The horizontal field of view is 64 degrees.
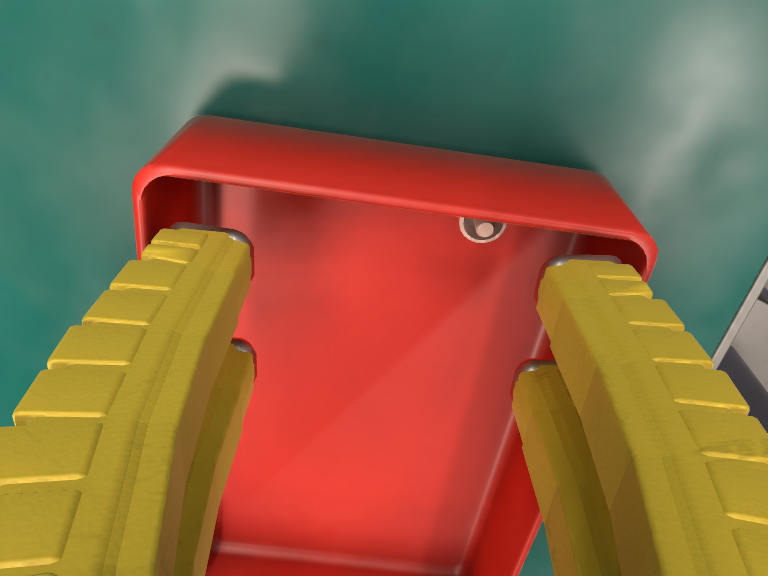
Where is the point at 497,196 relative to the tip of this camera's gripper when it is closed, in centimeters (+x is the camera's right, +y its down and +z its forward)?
(2.5, -3.2, -0.5)

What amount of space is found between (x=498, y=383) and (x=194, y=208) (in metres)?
0.114

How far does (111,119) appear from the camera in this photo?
166 mm

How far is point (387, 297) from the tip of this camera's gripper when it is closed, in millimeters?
45

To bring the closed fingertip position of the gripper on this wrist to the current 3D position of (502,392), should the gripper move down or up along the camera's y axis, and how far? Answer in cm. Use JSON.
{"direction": "down", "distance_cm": 2.6}

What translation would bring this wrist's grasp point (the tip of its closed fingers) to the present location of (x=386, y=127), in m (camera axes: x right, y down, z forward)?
(-0.001, -0.054, 0.019)

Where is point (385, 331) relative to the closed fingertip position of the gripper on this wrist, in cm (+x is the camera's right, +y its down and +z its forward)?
(-0.1, 0.4, 5.1)

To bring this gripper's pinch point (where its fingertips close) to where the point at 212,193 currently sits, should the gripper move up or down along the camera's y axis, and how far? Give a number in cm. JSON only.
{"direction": "up", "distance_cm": 3.7}

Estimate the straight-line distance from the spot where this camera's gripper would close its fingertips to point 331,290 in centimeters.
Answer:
4.8

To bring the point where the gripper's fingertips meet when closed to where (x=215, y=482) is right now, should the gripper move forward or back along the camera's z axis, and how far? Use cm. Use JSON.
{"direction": "back", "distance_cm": 2.9}

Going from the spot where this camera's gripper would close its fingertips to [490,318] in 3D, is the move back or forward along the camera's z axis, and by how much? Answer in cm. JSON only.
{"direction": "forward", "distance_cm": 4.8}

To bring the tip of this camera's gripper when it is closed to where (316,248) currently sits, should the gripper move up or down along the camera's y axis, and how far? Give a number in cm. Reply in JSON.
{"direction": "up", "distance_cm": 2.2}

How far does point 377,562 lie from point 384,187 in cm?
18.9

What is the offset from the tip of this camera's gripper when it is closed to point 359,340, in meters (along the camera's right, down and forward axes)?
(-0.010, 0.007, 0.054)

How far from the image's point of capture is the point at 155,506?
72 mm

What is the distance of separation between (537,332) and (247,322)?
94 mm

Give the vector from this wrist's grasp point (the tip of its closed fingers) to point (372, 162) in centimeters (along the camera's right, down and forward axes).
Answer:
(-0.4, -4.1, 0.2)

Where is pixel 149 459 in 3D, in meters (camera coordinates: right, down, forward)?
(-0.030, 0.022, 0.078)

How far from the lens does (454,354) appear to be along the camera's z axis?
0.664 feet

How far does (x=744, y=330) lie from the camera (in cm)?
94.1
